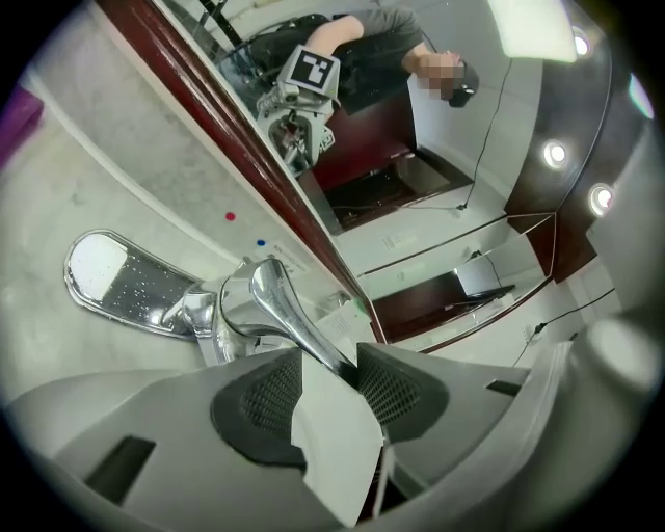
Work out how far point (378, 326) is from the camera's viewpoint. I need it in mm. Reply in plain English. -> 551 mm or so.
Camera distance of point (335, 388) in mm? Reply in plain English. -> Looks like 330 mm.
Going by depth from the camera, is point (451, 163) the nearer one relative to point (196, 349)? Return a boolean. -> false
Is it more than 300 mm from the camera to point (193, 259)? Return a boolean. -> false
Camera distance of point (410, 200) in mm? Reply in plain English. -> Around 1015 mm.
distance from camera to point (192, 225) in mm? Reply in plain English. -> It's 146 mm away.
